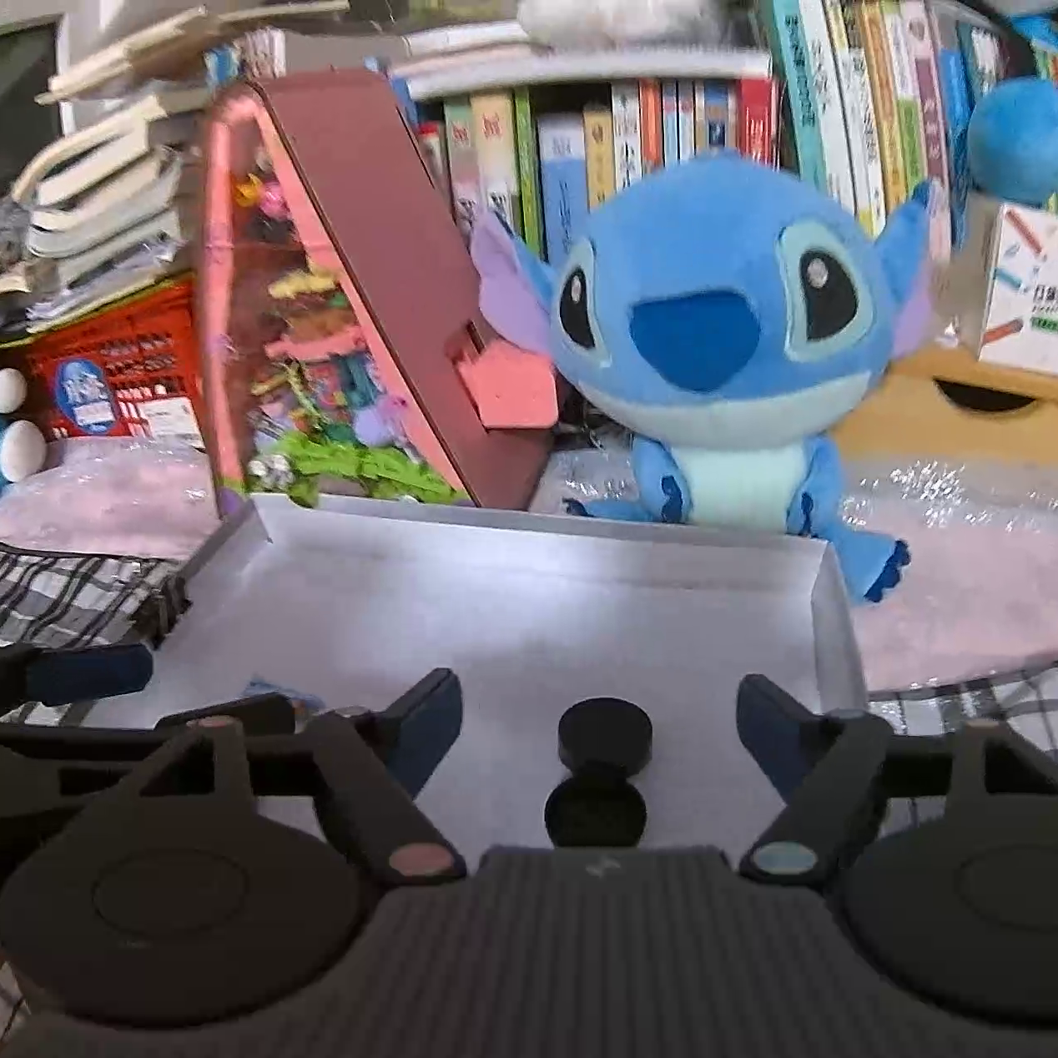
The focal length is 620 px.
What's the minimum gripper opening that fits around the black round disc at [605, 732]? (in inches) -> Looks like 1.3 inches.
I'd like the distance from the camera to the black round disc at [605, 732]. (in inches) -> It's 8.3 inches away.
Estimate the distance that separates the black round disc at [605, 732] and the blue plush toy at [726, 310]. (in inches) -> Roughly 5.9 inches in a straight line.
